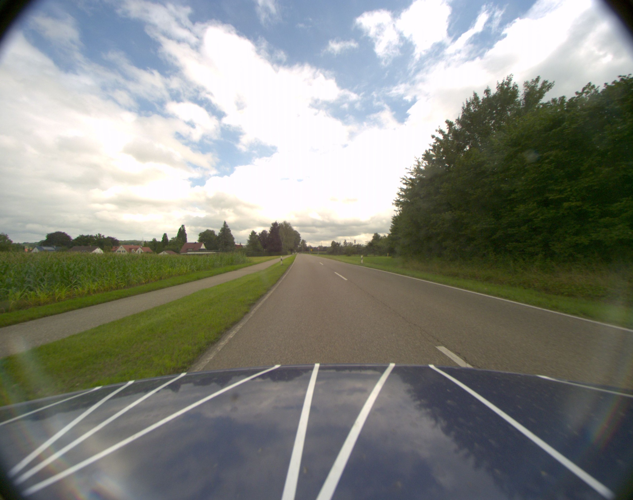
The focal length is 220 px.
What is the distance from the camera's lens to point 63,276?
9.43 metres

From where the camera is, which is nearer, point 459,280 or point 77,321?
point 77,321

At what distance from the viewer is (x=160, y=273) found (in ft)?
51.4

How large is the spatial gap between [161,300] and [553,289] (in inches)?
544

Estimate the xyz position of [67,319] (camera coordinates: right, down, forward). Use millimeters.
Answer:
(-7349, 1976, 6525)

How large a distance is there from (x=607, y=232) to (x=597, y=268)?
137 cm

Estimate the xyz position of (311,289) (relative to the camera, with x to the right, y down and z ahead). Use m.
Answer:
(-0.25, 1.57, 9.37)

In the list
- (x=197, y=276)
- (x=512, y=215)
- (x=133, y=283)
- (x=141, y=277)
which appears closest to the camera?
(x=512, y=215)

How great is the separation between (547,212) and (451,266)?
6.46m

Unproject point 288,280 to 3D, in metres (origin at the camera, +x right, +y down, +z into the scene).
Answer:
(-1.65, 1.57, 12.45)

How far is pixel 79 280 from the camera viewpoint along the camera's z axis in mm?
10156

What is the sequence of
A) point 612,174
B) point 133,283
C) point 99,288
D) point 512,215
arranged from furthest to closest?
point 133,283 → point 512,215 → point 99,288 → point 612,174

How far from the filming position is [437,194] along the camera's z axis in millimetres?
15292

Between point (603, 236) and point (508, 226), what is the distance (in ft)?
14.5

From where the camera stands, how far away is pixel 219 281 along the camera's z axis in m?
14.6

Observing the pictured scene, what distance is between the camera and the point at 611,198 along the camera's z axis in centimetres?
790

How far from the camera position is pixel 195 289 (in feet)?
37.6

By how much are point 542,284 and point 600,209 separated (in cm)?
349

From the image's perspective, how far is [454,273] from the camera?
38.7 ft

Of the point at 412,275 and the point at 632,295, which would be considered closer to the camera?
the point at 632,295

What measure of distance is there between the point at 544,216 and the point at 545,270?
243 cm

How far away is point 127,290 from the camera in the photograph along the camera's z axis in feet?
35.9

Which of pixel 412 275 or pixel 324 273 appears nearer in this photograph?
pixel 412 275
